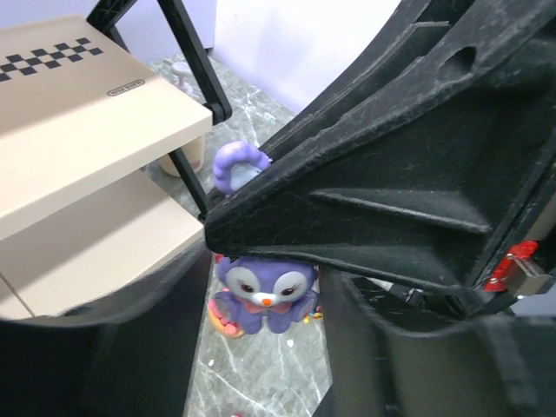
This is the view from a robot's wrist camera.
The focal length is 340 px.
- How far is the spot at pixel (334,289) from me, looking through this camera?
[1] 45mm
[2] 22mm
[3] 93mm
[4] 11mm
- 3
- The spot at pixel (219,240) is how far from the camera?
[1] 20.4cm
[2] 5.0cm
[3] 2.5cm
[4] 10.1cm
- 4
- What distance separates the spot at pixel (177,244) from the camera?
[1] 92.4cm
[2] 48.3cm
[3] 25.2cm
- 2
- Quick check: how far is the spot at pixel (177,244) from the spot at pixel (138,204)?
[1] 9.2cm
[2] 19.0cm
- 1
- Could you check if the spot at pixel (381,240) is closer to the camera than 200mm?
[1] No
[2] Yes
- 2
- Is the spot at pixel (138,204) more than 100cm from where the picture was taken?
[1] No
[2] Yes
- 1
